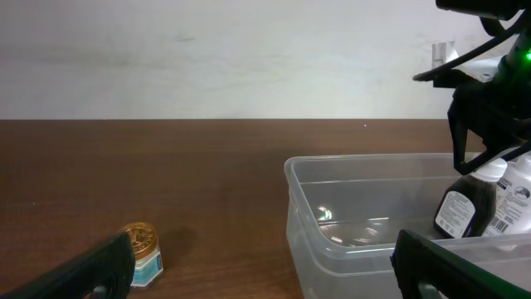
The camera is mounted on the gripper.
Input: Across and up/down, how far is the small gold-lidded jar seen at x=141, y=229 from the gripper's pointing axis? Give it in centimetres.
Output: 11.6 cm left and 10.5 cm down
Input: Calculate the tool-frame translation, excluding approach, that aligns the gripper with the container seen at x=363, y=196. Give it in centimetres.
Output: 12.0 cm right and 12.5 cm down
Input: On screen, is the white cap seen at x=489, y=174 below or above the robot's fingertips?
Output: above
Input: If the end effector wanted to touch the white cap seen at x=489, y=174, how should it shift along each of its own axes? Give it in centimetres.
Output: 24.0 cm right, 7.7 cm down and 17.5 cm forward
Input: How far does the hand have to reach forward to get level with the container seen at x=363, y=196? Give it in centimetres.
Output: approx. 20.2 cm
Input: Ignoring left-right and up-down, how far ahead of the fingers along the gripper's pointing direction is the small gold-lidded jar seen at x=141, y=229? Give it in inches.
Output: approx. 4.7 in
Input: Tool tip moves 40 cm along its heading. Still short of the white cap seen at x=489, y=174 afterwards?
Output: no
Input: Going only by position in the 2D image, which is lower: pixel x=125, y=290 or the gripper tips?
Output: pixel x=125, y=290
